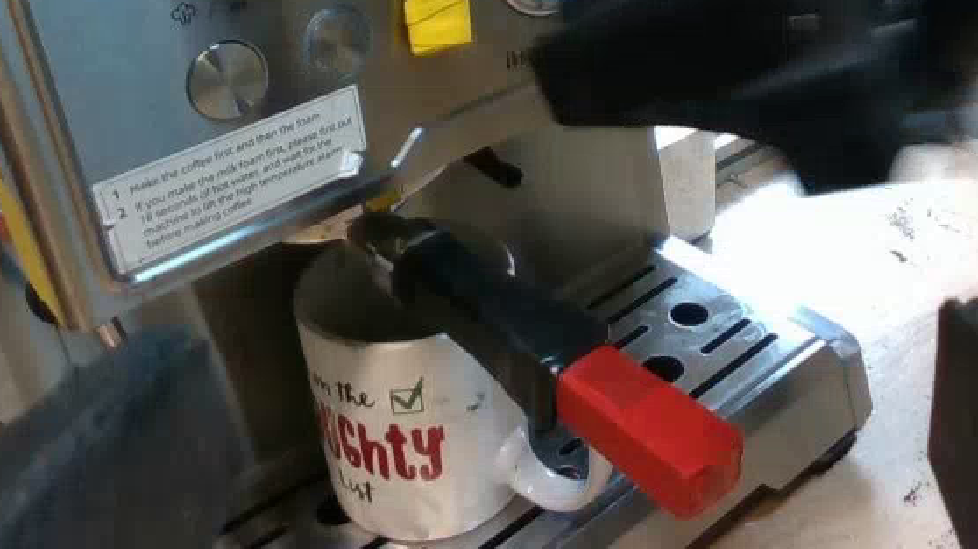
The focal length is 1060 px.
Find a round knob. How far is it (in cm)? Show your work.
Pixel: (228, 79)
Edges: (186, 81), (269, 81)
Apparent size = 269 - 186 = 83 px
True size ~ 1.9 cm
Distance from the camera = focal length * true size / apparent size = 1060 * 1.9 / 83 = 24.3 cm
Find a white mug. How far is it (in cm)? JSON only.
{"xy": [386, 444], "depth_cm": 37.1}
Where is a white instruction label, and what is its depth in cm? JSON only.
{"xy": [237, 178], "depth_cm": 26.0}
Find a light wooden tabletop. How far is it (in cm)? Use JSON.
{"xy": [885, 251], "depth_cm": 63.9}
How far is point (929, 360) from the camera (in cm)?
55.2
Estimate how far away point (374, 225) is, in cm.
33.1
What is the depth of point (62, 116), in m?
0.227
